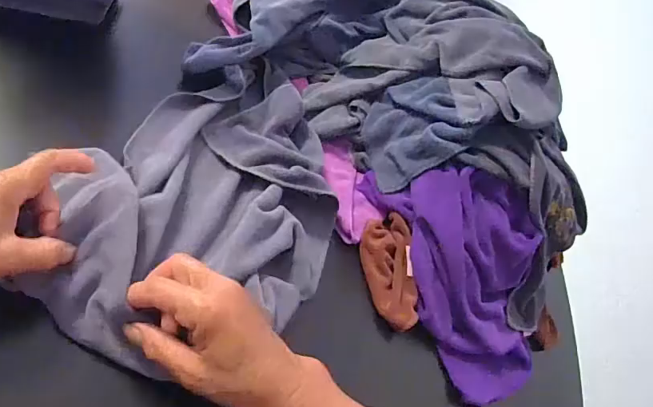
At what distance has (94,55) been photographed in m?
0.645

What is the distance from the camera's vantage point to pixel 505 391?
48.2 centimetres

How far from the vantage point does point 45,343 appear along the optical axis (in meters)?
0.294

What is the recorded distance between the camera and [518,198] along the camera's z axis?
0.496m

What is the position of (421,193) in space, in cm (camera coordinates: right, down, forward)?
(9.8, -1.2, 49.2)

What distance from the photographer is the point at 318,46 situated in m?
0.590

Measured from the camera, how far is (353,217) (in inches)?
19.86

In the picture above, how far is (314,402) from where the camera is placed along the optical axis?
29.1 centimetres

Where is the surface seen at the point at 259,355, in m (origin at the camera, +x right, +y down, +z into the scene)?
(-0.039, 0.092, 0.285)

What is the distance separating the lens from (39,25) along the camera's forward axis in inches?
22.58

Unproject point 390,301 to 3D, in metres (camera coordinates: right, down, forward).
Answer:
(0.063, 0.089, 0.458)

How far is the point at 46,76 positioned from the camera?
62.3cm

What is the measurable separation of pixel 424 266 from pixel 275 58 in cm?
28.9
